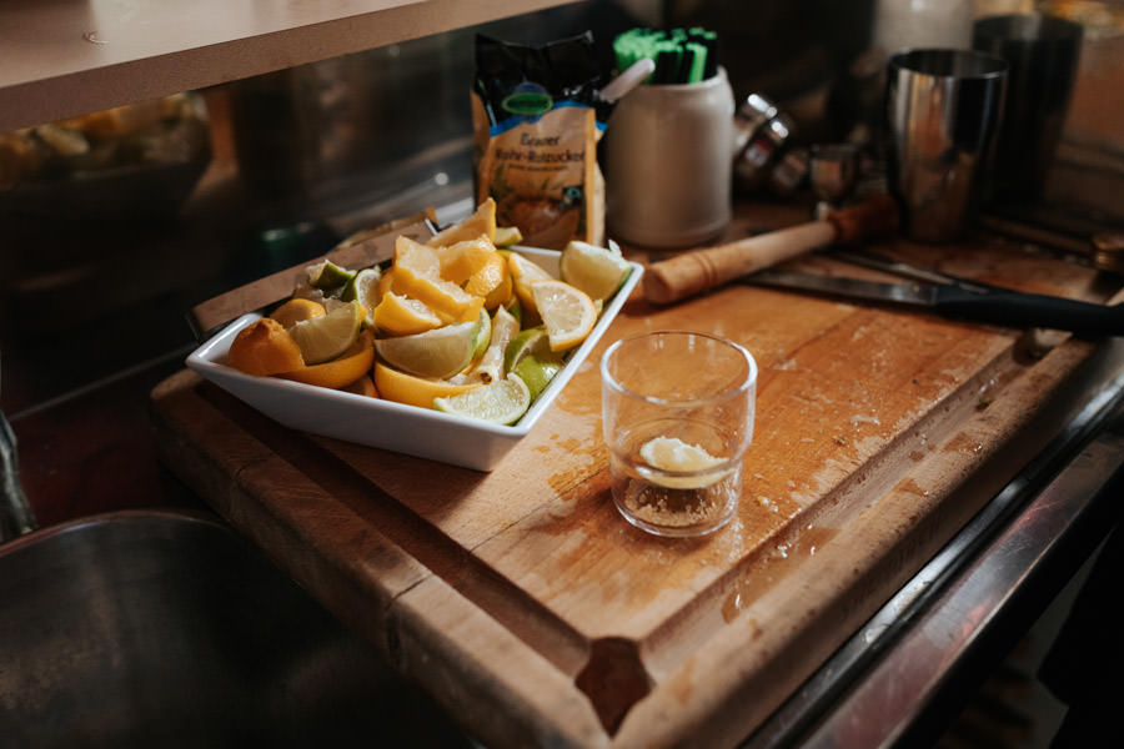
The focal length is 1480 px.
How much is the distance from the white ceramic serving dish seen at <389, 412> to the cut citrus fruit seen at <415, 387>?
Approximately 0.024 m.
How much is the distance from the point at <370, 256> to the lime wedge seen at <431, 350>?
Approximately 0.119 m.
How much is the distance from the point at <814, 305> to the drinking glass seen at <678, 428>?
Approximately 0.221 m.
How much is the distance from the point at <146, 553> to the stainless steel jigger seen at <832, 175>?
Approximately 0.598 m.
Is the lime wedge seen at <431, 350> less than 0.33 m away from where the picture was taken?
no
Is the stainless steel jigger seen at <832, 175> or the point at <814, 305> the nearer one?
The point at <814, 305> is nearer the lens.
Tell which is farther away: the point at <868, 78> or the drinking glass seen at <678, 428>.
The point at <868, 78>.
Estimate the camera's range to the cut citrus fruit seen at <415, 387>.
Depth: 0.798 m.
